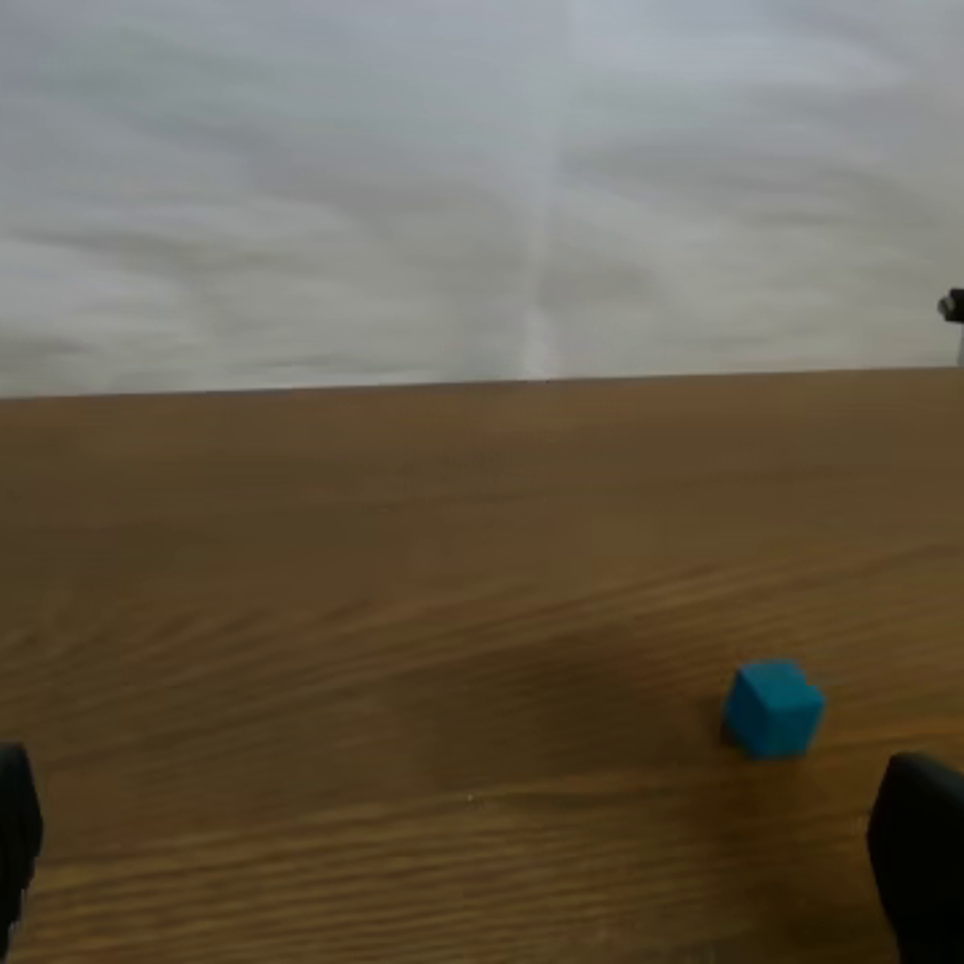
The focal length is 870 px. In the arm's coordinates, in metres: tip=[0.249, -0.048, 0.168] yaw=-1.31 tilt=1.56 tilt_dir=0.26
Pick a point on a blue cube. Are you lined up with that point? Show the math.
Blue cube: at (775, 708)
Going straight down, the gripper lands: below the picture
Gap right in the picture ≈ 0.126 m
Gap up in the picture ≈ 0.198 m
Picture right, in the arm's axes = (cos(yaw), sin(yaw)) = (cos(-1.31), sin(-1.31)) = (0.258, -0.966)
Picture up, in the arm's axes = (-sin(yaw), cos(yaw)) = (0.966, 0.258)
Move = gap right × picture right + gap up × picture up = 0.126 × (0.258, -0.966) + 0.198 × (0.966, 0.258) = (0.224, -0.071) m
Target = tip + move = (0.249, -0.048) + (0.224, -0.071) = (0.473, -0.119) m
Length of the move = √(0.224² + (-0.071)²) = 0.235 m
Lined up (within 0.02 m)? 0.235 ≥ 0.02, so no
